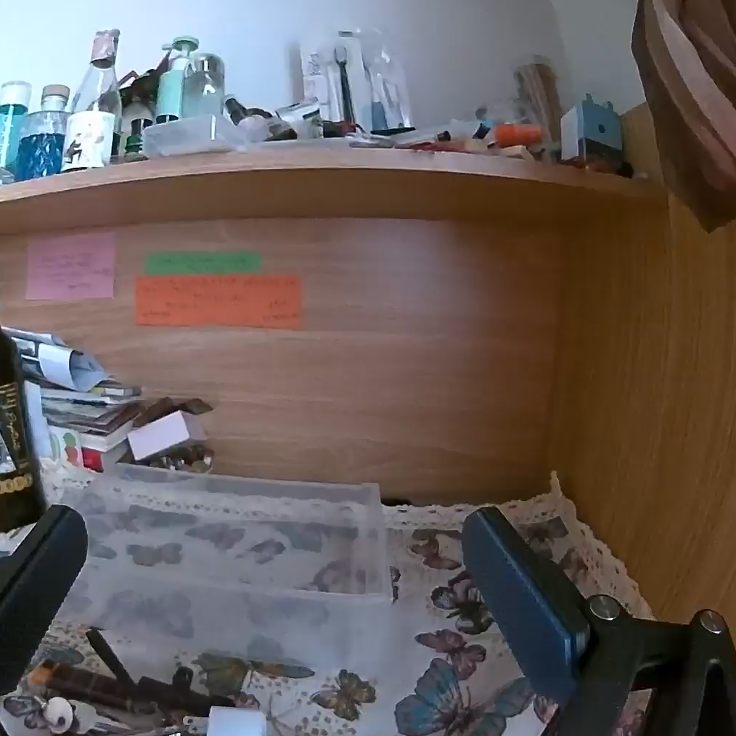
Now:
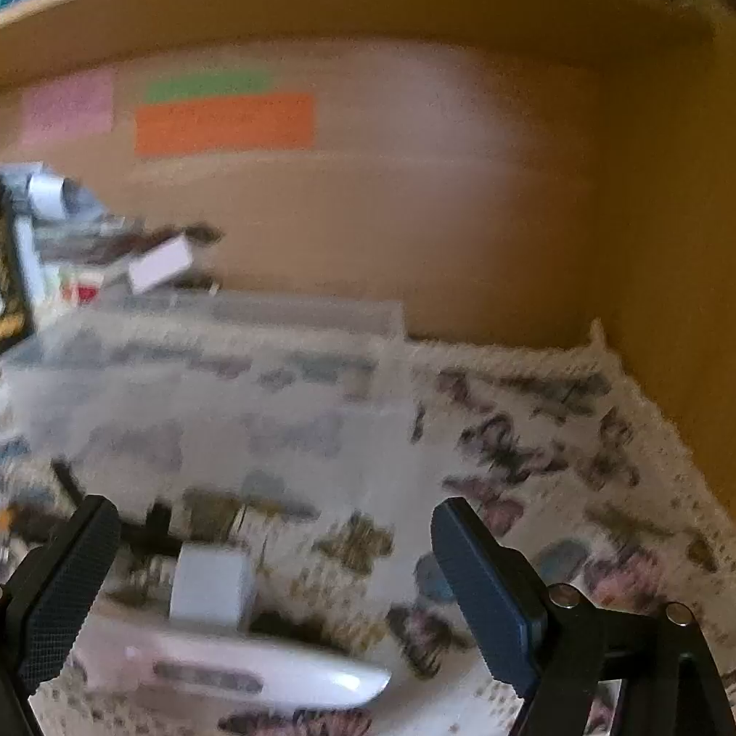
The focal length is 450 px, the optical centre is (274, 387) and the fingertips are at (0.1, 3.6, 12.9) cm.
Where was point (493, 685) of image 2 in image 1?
out of view
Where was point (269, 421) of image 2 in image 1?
[265, 591]
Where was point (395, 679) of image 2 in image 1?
out of view
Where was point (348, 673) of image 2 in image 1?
out of view
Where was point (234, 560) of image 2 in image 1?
[255, 716]
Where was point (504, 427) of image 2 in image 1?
[469, 582]
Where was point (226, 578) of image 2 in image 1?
[249, 730]
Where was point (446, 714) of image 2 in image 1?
out of view
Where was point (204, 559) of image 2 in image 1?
[230, 717]
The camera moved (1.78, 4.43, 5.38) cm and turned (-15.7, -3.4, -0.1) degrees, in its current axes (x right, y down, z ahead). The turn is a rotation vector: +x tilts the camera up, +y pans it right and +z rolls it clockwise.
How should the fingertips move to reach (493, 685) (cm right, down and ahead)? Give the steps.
In image 1: out of view, so can't triangulate
Estimated depth ≈ 13.2 cm
Right of the camera ≈ 8.6 cm
Down from the camera ≈ 11.7 cm
Offset = (right, down, depth) - fingertips = (8.6, 11.7, 13.2) - (0.1, 3.6, 12.9) = (8.5, 8.1, 0.3) cm
Between the fingers? no
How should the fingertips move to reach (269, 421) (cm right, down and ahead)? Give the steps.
In image 1: (265, 591)
Lens distortion: too large to triangulate
Estimated depth ≈ 30.1 cm
Right of the camera = (x - centre x) · depth / focal length = (269 - 274) · 30.1 / 450 = -0.3 cm
Down from the camera = (y - centre y) · depth / focal length = (421 - 387) · 30.1 / 450 = 2.3 cm
Offset = (right, down, depth) - fingertips = (-0.3, 2.3, 30.1) - (0.1, 3.6, 12.9) = (-0.4, -1.3, 17.2) cm
Between the fingers? no
